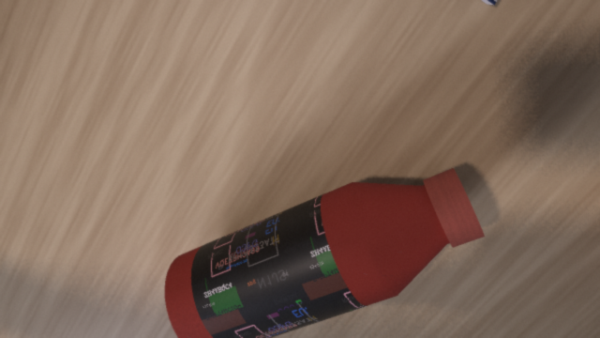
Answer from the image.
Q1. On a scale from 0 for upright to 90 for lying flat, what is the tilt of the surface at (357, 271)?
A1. Approx. 88 deg.

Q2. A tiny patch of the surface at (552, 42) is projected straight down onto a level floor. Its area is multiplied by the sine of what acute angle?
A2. Approx. 90 deg.

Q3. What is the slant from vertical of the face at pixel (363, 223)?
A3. Approx. 48 deg.

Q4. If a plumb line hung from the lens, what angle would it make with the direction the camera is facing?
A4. Approx. 18 deg.

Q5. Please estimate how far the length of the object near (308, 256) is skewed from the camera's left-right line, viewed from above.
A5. Approx. 27 deg.

